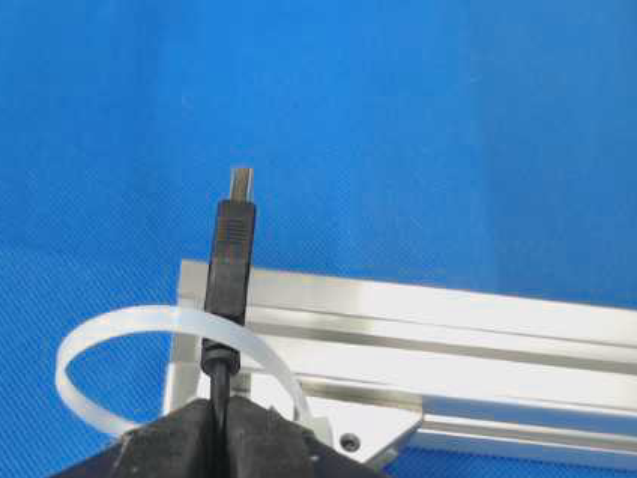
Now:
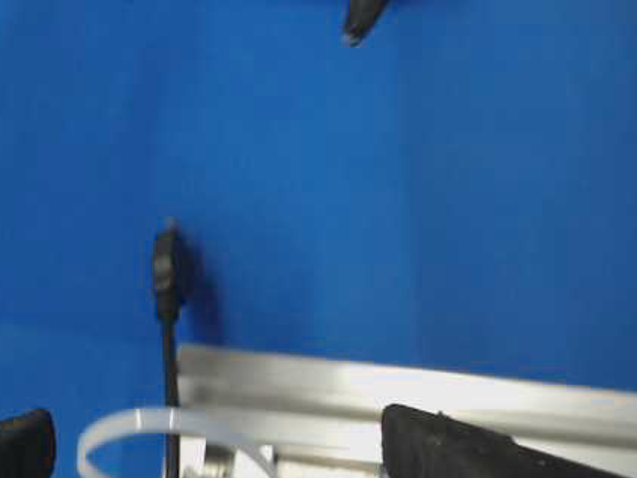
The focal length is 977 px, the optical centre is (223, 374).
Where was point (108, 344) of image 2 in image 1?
[109, 269]
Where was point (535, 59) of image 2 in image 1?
out of view
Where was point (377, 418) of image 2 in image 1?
[423, 348]
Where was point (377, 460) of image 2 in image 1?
[424, 396]
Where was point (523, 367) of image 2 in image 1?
[587, 302]
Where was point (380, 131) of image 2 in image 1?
[421, 42]
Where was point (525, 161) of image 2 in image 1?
[584, 77]
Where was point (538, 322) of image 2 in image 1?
[603, 252]
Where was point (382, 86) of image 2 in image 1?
out of view
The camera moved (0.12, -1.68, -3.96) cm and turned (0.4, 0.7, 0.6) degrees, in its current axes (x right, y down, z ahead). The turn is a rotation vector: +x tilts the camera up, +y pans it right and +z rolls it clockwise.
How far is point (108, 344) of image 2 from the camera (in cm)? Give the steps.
In image 1: (109, 269)
Lens distortion: small
Corrected for the turn = (109, 269) rotated by (-0.4, -0.7, -0.6) degrees = (96, 277)
Shift in y = 277 - 344 = -67 px
Pixels from centre = 277 - 374 = -97 px
Depth = (focal length * move down - pixels from centre * move ahead) / shift = (977 * (-1.68) - (-97) * (-3.96)) / (-67) = (-1641.36 - 384.12) / (-67) = -2025.48 / (-67) = 30.2 cm
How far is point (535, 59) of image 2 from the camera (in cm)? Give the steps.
In image 1: out of view, so can't triangulate
Depth by eye ≈ 37.8 cm
